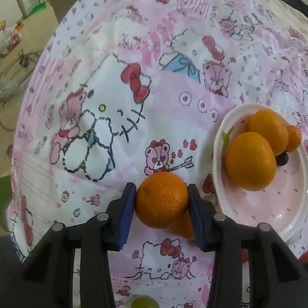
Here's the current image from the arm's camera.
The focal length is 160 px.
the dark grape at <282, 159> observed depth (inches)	6.9
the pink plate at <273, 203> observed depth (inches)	6.5
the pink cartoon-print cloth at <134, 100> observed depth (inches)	6.1
